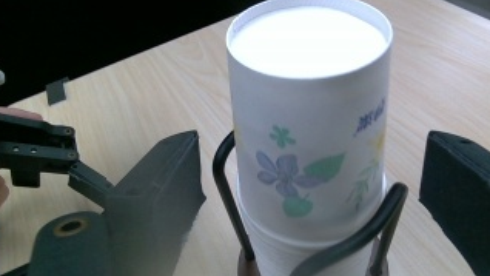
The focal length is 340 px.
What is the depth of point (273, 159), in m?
0.118
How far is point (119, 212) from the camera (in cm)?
6.7
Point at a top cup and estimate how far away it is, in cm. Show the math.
Pixel: (310, 40)
Endpoints: (233, 119), (385, 119)
Apparent size = 385 - 233 = 152 px
Real size ≈ 5.5 cm
Distance from the camera = focal length * real size / apparent size = 340 * 5.5 / 152 = 12.3 cm
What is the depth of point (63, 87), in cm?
42.7
